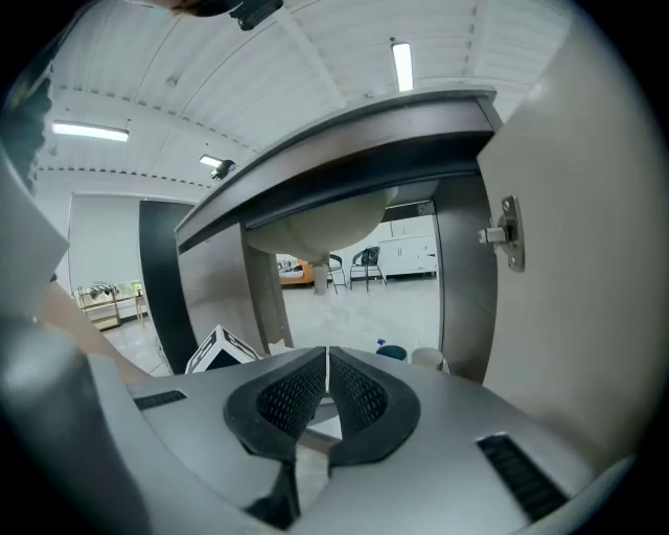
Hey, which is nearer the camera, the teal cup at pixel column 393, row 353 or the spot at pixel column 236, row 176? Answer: Closer: the spot at pixel column 236, row 176
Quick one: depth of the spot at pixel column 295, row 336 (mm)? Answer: Maybe 1263 millimetres.
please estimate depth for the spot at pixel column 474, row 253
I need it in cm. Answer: It's about 20.7 centimetres away.
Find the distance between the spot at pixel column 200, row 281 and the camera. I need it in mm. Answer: 338 millimetres from the camera.
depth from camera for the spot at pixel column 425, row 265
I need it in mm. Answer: Maybe 2391 millimetres.
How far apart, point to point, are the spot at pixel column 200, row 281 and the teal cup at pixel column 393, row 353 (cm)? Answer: They're about 52.8 centimetres apart.
